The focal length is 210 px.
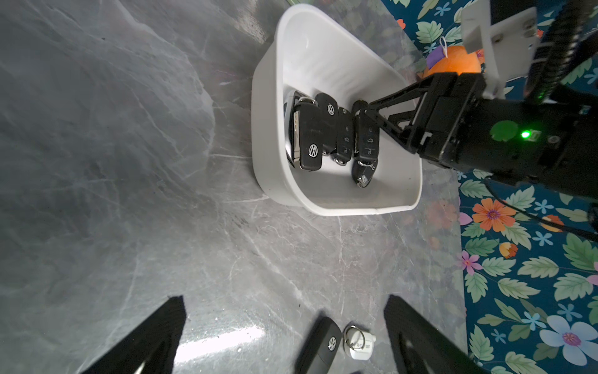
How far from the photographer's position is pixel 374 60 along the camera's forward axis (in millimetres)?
234

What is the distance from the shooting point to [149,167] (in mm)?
150

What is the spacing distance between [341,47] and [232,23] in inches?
4.26

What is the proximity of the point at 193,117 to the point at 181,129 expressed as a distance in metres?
0.014

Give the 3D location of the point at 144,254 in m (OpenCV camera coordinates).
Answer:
(-0.101, 0.043, 0.144)

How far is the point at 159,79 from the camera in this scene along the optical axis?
0.158 m

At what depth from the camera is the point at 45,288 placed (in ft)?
0.380

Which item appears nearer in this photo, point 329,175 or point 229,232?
point 229,232

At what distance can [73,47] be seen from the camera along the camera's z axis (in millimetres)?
130

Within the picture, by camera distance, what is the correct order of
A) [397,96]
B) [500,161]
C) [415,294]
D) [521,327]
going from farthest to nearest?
1. [521,327]
2. [415,294]
3. [397,96]
4. [500,161]

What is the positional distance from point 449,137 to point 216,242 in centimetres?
19.9

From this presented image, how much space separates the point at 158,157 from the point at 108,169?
2.9cm

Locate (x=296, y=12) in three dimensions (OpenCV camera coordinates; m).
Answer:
(0.005, -0.129, 0.163)

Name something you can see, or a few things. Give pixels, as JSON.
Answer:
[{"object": "white shallow plastic storage box", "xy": [268, 145]}]

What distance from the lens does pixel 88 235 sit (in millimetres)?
128

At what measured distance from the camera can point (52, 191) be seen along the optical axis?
0.120m

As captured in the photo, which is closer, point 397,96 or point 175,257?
point 175,257

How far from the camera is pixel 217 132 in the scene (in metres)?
0.182
